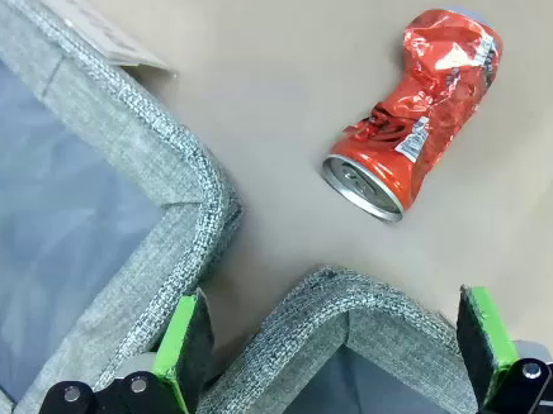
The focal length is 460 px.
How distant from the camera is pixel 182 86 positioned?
0.262m

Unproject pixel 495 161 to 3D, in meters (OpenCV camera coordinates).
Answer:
(0.138, -0.028, 0.267)

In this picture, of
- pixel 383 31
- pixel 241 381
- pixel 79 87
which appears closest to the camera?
pixel 241 381

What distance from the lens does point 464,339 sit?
0.125m

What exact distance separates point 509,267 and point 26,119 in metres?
0.315

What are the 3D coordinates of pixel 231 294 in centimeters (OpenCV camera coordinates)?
(-2.6, 4.9, 25.4)

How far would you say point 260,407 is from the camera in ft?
0.772

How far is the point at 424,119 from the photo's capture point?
8.85 inches

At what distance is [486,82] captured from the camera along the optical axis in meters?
0.230

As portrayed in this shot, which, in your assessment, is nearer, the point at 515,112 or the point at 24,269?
the point at 24,269

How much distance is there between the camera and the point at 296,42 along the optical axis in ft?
0.874

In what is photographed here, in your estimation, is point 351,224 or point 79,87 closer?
point 79,87

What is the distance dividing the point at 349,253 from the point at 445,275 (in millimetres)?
61

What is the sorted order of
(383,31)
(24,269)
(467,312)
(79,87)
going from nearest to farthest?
(467,312) → (79,87) → (24,269) → (383,31)

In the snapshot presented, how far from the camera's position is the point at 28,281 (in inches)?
9.62

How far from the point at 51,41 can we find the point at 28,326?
168mm

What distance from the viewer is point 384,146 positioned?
220 mm

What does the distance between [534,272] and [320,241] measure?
0.144 m

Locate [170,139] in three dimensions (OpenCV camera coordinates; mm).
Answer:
(-39, -24, 163)

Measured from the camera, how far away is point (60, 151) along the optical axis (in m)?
0.250

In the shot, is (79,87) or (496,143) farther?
(496,143)

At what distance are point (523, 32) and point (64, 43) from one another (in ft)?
0.951

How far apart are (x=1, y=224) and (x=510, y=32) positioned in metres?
0.358
